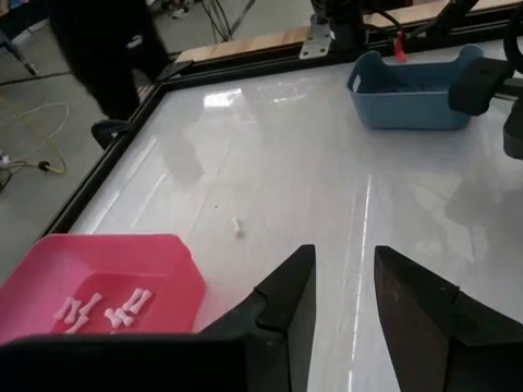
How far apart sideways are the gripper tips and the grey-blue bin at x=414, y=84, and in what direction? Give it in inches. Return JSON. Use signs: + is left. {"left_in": -5.0}
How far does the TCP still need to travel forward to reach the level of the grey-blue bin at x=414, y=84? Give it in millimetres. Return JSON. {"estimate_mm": 409}
